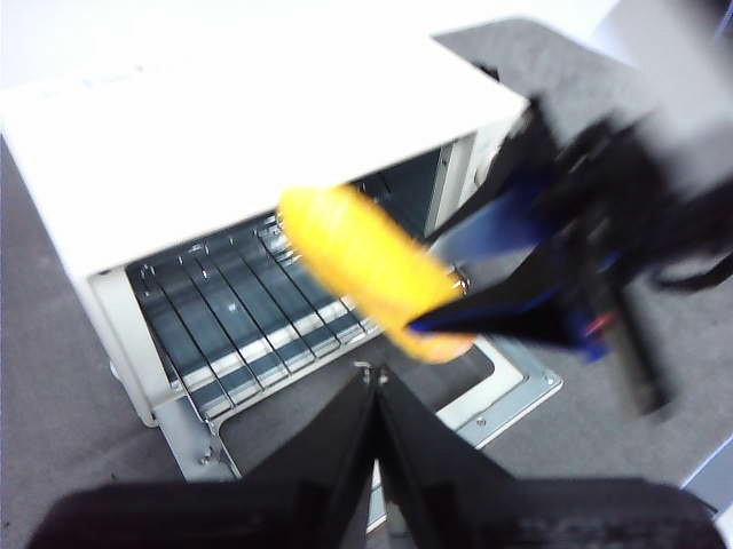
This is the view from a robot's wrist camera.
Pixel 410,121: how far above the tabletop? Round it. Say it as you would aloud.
eight inches

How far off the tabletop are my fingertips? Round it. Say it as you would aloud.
twelve inches

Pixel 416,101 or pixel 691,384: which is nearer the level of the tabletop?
pixel 691,384

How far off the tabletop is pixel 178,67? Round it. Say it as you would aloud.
eight inches

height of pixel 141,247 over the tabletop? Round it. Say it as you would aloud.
eight inches

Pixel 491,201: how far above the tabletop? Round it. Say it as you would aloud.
ten inches

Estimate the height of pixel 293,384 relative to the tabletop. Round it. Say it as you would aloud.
zero inches

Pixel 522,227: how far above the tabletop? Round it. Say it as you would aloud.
ten inches

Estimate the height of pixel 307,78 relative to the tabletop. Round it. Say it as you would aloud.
eight inches

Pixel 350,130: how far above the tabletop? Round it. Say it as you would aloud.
eight inches

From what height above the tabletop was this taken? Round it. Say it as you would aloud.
sixteen inches

